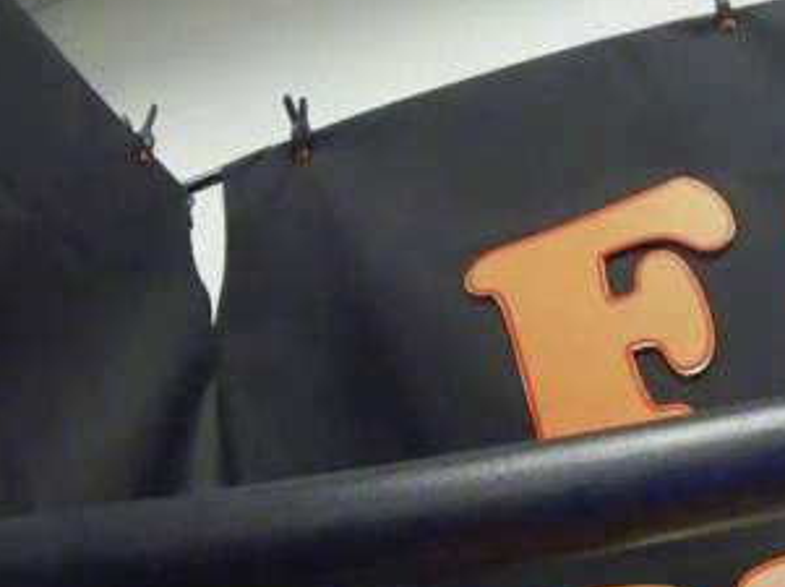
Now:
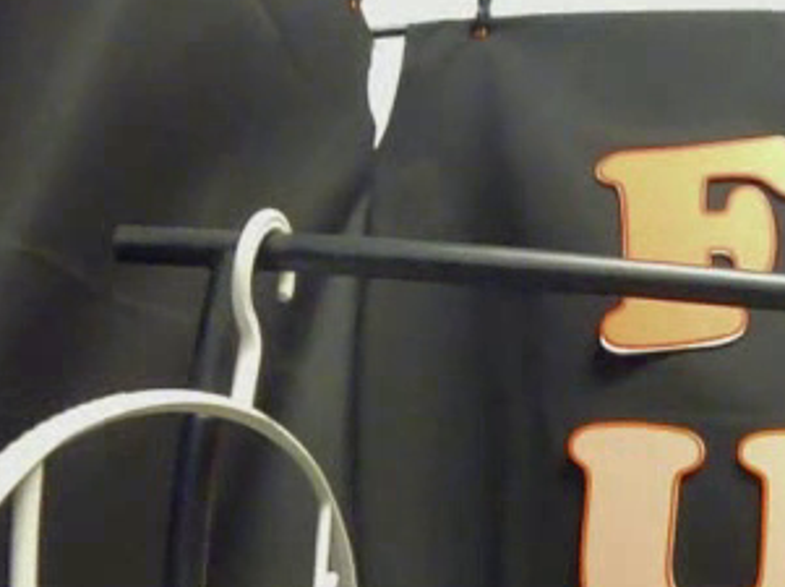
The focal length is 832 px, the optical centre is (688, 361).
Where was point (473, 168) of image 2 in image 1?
[331, 316]
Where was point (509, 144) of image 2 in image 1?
[362, 276]
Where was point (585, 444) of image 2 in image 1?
out of view
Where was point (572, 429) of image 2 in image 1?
out of view
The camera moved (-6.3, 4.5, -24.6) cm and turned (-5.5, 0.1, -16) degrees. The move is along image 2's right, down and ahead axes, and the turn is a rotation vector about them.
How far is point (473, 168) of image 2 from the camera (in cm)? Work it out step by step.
Same point in image 1: (331, 316)
Lens distortion: too large to triangulate
Depth ≈ 111.9 cm
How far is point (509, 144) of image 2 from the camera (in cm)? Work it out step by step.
Same point in image 1: (362, 276)
Lens distortion: too large to triangulate
Depth ≈ 112.5 cm
